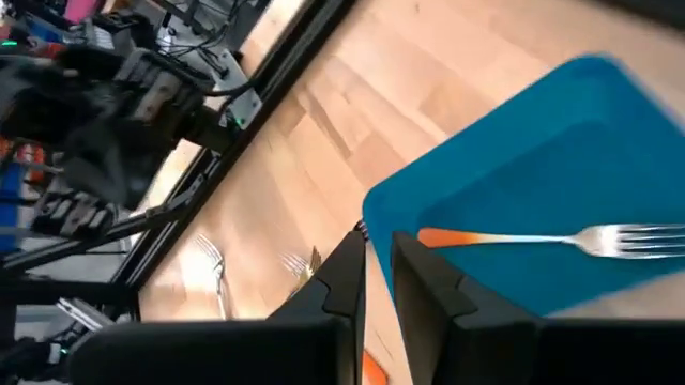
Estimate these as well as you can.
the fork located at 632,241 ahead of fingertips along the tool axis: 10.6 centimeters
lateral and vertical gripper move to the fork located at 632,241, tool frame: Right 17.9 centimeters / down 5.4 centimeters
